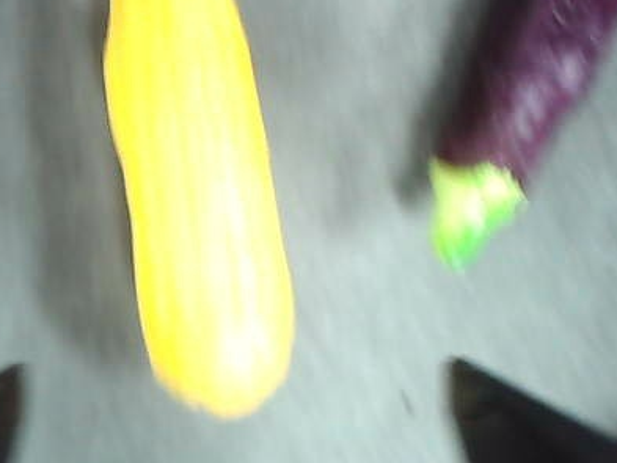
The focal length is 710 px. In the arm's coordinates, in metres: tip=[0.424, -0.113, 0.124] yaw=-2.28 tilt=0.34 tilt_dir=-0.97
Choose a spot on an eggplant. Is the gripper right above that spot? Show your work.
Eggplant: pixel (564, 27)
Going straight down, the gripper lands at: (219, 336)
Gap right in the image ≈ 0.104 m
Gap up in the image ≈ 0.086 m
Image right, in the arm's axes = (cos(yaw), sin(yaw)) = (cos(-2.28), sin(-2.28)) = (-0.651, -0.759)
Image up, in the arm's axes = (-sin(yaw), cos(yaw)) = (0.759, -0.651)
Move = gap right × image right + gap up × image up = 0.104 × (-0.651, -0.759) + 0.086 × (0.759, -0.651) = (-0.002, -0.135) m
New position = tip + move = (0.424, -0.113) + (-0.002, -0.135) = (0.422, -0.248) m
Distance to move = √((-0.002)² + (-0.135)²) = 0.135 m
Lined up (within 0.02 m)? 0.135 ≥ 0.02, so no
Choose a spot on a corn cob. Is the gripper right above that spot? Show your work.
Corn cob: pixel (197, 262)
Going straight down, the gripper lands at: (219, 336)
Gap right in the image ≈ -0.006 m
Gap up in the image ≈ 0.020 m
Image right, in the arm's axes = (cos(yaw), sin(yaw)) = (cos(-2.28), sin(-2.28)) = (-0.651, -0.759)
Image up, in the arm's axes = (-sin(yaw), cos(yaw)) = (0.759, -0.651)
Move = gap right × image right + gap up × image up = -0.006 × (-0.651, -0.759) + 0.020 × (0.759, -0.651) = (0.019, -0.008) m
New position = tip + move = (0.424, -0.113) + (0.019, -0.008) = (0.443, -0.121) m
Distance to move = √(0.019² + (-0.008)²) = 0.021 m
Lined up (within 0.02 m)? 0.021 ≥ 0.02, so no
